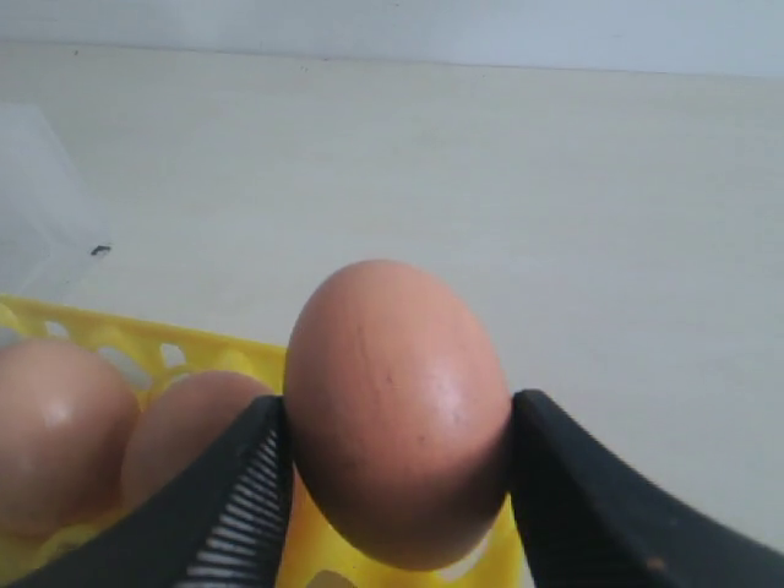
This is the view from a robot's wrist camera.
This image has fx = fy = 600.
<question>does the brown egg at column 395, row 410 fall within 4 centimetres of gripper tips
[A] No
[B] Yes</question>
<answer>[B]</answer>
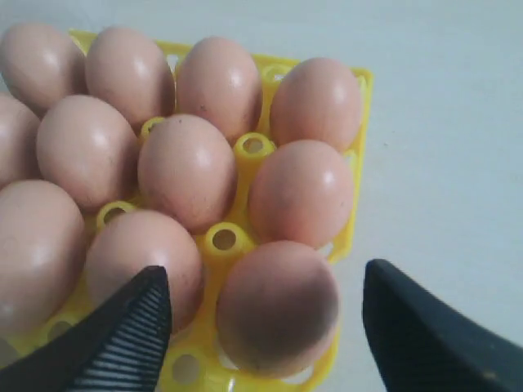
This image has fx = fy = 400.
<question>does the smooth brown egg at column 278, row 307 fall within 2 centimetres of gripper tips
[A] No
[B] Yes</question>
<answer>[B]</answer>
